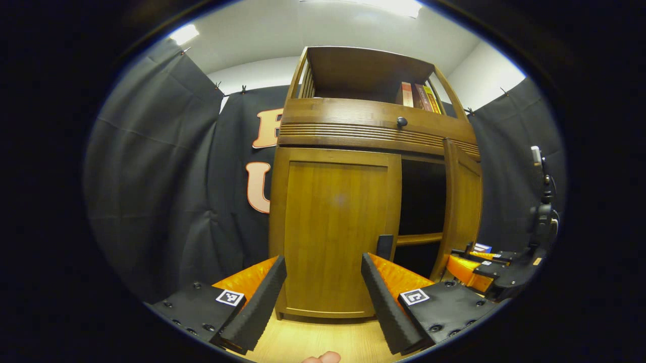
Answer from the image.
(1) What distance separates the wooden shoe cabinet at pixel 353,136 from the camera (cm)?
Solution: about 34 cm
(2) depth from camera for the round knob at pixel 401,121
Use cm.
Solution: about 32 cm
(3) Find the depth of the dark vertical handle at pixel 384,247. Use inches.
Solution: about 11 in
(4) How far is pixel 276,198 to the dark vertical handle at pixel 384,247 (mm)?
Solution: about 257 mm
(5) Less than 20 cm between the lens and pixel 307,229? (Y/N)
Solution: N
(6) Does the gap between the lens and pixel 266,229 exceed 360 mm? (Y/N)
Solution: Y
